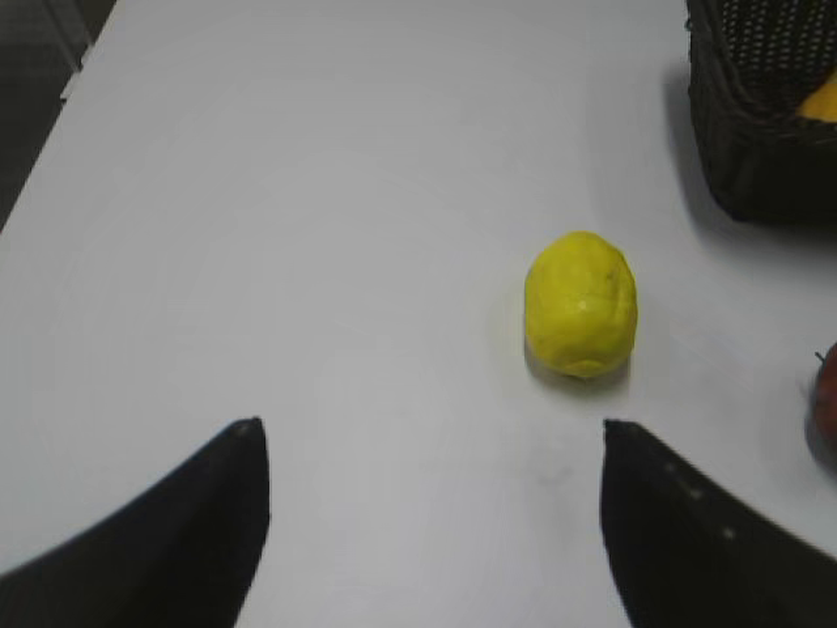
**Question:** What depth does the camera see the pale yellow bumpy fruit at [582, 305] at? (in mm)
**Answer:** Roughly 306 millimeters.

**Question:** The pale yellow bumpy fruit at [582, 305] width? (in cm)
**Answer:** I'd put it at 5 centimeters.

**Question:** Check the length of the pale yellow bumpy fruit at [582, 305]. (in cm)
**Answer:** Roughly 8 centimeters at its longest.

